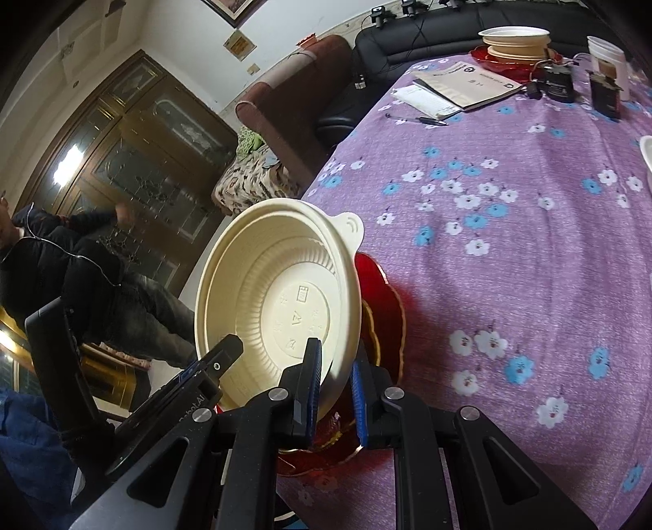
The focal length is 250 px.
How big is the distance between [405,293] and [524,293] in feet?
0.334

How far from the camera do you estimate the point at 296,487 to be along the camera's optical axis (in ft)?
0.534

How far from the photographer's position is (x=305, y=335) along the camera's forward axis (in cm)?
17.1

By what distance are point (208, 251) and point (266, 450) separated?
9.883ft

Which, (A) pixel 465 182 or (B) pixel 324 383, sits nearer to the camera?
(B) pixel 324 383

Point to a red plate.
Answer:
(500,66)

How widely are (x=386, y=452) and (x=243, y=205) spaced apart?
7.781 feet

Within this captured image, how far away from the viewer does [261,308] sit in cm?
19.8

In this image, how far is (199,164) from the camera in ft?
8.313

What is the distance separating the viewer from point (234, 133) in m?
2.741

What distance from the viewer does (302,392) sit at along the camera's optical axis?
7.9cm

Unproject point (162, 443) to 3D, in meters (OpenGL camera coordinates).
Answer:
(-0.048, -0.046, -0.048)

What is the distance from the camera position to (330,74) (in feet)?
3.779

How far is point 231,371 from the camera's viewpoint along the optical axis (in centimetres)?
17.0

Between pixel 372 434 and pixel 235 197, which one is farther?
pixel 235 197

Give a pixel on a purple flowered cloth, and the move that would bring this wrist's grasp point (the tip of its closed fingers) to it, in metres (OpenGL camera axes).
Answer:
(529, 244), offset (0.166, 0.067, -0.035)

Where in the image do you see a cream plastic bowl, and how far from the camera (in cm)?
[281,301], 19.0 cm

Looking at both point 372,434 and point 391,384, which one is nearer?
point 372,434

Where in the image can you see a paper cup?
[622,73]

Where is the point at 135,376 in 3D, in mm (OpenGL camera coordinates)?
(-2224, -1073, -2046)

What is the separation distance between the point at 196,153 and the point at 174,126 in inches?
19.13
